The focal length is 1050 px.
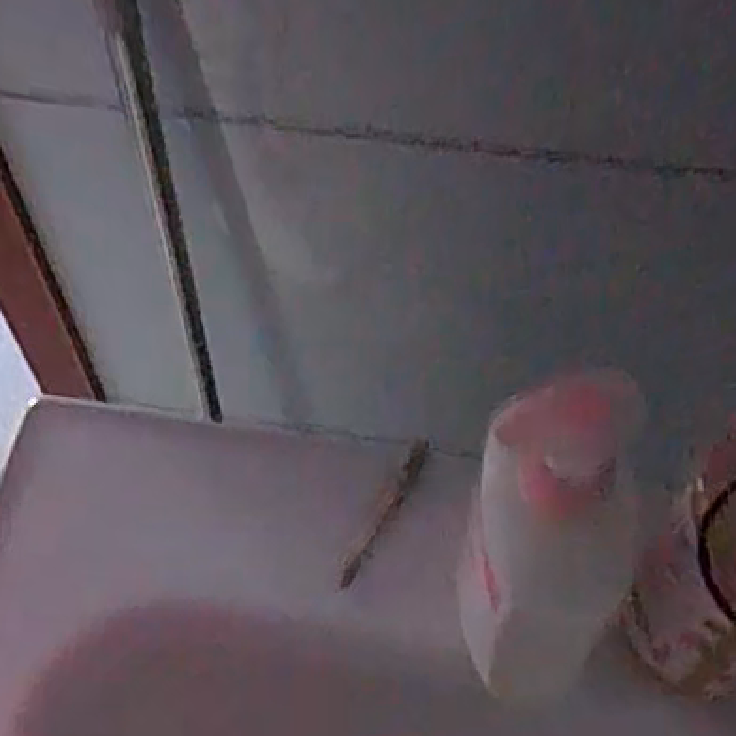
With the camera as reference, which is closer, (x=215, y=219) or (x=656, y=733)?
(x=656, y=733)

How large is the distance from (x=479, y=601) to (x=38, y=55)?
45.7 centimetres

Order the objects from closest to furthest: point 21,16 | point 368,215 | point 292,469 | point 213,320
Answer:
1. point 292,469
2. point 21,16
3. point 368,215
4. point 213,320

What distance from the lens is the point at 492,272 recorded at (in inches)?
34.73

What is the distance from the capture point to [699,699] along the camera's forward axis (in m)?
0.452

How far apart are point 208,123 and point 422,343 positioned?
0.309 m

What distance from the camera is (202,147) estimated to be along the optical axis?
78.6cm

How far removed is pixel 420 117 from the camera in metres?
0.721

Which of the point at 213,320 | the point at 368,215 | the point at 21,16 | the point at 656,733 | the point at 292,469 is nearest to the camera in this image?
the point at 656,733

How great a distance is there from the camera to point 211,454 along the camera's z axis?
20.89 inches

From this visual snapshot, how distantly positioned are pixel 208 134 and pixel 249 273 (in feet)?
0.574

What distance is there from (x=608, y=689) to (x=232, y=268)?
1.824 feet

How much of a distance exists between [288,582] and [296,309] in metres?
0.471

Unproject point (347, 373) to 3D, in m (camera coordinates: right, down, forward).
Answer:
(-0.020, 0.006, 1.011)

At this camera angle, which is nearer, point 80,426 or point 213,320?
point 80,426

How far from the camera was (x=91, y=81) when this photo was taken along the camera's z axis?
2.267 feet

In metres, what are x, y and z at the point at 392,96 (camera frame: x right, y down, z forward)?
(0.015, -0.175, 0.699)

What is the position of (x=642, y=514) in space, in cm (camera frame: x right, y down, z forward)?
(10.8, 5.8, 41.3)

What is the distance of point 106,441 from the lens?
0.541 meters

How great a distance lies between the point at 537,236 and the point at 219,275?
0.277m

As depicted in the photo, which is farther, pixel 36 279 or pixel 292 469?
pixel 36 279

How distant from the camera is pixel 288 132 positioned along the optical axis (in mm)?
750

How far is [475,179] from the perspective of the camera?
0.784 m
